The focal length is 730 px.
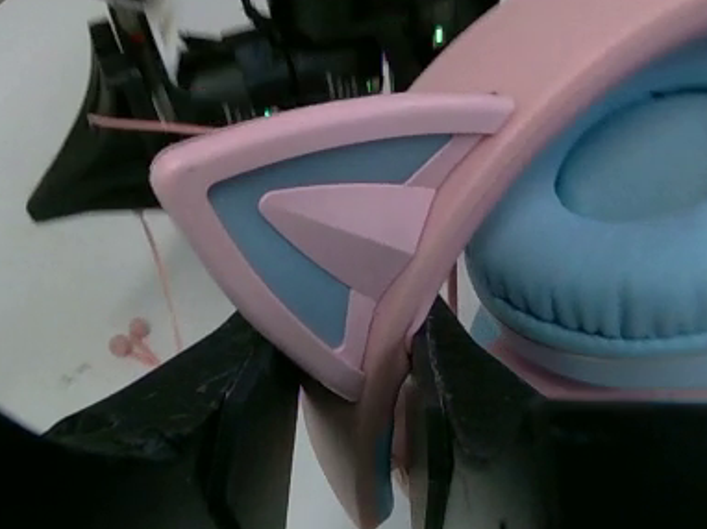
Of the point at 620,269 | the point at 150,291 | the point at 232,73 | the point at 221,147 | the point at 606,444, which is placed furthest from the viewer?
the point at 150,291

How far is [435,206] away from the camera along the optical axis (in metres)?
0.108

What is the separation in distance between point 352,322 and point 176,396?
33 mm

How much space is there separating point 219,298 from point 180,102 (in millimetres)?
293

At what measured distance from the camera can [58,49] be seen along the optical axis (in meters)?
0.748

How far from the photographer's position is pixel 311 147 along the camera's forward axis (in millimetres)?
97

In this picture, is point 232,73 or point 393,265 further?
point 232,73

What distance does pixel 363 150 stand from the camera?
10.1 centimetres

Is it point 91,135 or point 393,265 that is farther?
point 91,135

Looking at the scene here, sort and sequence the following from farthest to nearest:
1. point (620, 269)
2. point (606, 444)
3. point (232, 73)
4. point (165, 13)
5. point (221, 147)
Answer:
point (232, 73) → point (165, 13) → point (620, 269) → point (221, 147) → point (606, 444)

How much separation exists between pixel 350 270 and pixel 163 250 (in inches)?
21.84

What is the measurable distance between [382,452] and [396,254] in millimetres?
38

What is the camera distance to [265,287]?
0.347 feet

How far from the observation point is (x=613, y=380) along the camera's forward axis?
0.392ft

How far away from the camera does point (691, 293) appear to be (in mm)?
110

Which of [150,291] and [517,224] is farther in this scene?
[150,291]

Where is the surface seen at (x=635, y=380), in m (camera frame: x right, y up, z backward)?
(0.046, -0.019, -0.118)

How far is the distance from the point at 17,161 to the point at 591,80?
2.186 feet

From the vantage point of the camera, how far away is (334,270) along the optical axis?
0.109 m

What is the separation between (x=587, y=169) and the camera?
132mm

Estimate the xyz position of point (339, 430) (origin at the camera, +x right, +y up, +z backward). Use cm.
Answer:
(-0.2, -2.8, -12.6)

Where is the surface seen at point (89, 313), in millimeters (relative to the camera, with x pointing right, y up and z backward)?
(-214, -39, -604)

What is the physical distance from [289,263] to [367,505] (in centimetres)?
5.2
